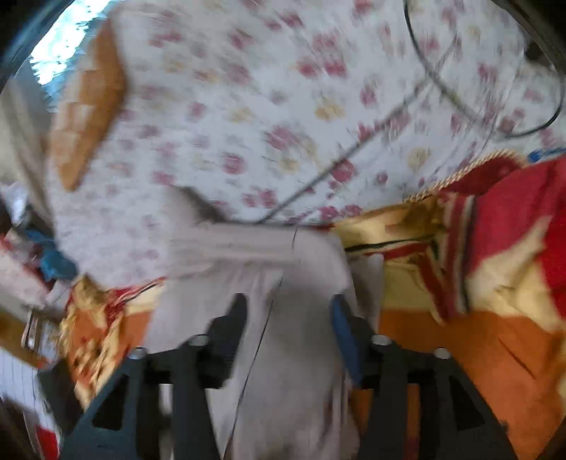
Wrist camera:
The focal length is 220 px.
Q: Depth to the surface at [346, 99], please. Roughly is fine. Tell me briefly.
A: About 0.17 m.
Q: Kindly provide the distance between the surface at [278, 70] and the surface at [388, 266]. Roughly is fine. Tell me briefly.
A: approx 0.23 m
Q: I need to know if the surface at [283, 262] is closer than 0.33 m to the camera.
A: Yep
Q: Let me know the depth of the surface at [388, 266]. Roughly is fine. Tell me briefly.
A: Depth: 0.18 m.
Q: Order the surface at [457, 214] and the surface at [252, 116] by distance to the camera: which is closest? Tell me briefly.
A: Pretty sure it's the surface at [457, 214].
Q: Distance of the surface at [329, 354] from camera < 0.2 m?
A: Yep
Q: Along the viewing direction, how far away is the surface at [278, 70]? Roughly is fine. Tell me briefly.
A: Looks like 0.18 m.
